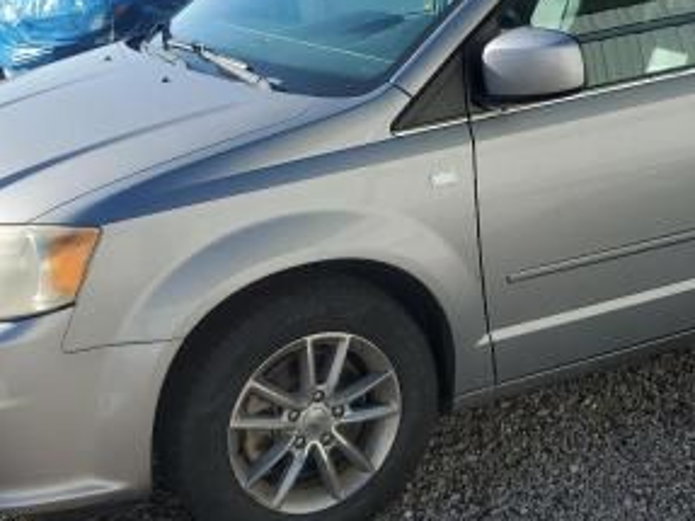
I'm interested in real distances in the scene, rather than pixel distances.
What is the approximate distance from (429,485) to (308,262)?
3.15 feet

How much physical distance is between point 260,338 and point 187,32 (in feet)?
4.84

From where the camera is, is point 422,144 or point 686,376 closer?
point 422,144

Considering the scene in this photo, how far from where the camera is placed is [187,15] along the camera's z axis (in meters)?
4.28

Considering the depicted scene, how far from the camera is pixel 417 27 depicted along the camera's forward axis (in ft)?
11.0

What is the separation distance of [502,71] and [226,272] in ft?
2.97

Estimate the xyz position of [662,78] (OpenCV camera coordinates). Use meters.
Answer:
(0.96, -0.55, 3.45)

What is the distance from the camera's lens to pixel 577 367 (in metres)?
3.53

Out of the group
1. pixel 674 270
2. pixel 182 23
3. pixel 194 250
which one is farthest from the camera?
pixel 182 23

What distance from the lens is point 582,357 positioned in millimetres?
3516

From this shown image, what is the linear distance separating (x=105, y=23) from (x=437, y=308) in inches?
193

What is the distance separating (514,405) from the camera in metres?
4.07

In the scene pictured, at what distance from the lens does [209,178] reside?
299 centimetres

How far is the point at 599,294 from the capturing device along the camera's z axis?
346 cm

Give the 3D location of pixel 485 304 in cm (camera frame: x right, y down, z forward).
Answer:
(39, 12, 330)

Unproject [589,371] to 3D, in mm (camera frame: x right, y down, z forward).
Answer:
(750, 347, 3566)

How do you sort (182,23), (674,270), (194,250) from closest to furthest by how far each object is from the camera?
(194,250)
(674,270)
(182,23)

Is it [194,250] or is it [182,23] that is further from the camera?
[182,23]

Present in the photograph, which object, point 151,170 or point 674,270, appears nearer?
point 151,170

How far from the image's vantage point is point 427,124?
3.17 m

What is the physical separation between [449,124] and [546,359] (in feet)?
2.59

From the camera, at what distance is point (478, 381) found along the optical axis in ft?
11.1

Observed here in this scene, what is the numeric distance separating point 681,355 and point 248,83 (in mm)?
1973
